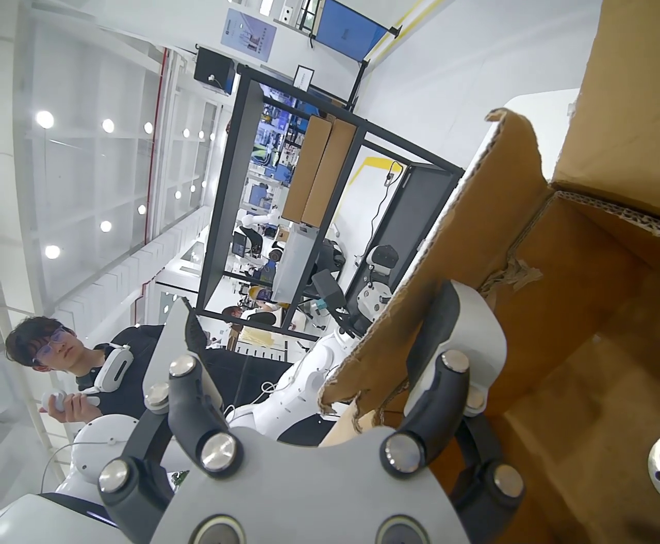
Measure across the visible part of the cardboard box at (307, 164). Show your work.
True span ≈ 30.3 cm
Opposite edges: (291, 220), (322, 119)
Apparent span = √((322 - 291)² + (220 - 119)²) = 106 px
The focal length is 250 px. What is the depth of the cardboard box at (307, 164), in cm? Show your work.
Depth = focal length × true span / apparent span = 250 × 30.3 / 106 = 71.5 cm
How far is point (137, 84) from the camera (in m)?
3.794
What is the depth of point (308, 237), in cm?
80.5
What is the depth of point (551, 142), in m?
0.310
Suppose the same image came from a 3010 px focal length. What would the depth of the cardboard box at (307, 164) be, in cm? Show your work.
Depth = focal length × true span / apparent span = 3010 × 30.3 / 106 = 860.4 cm
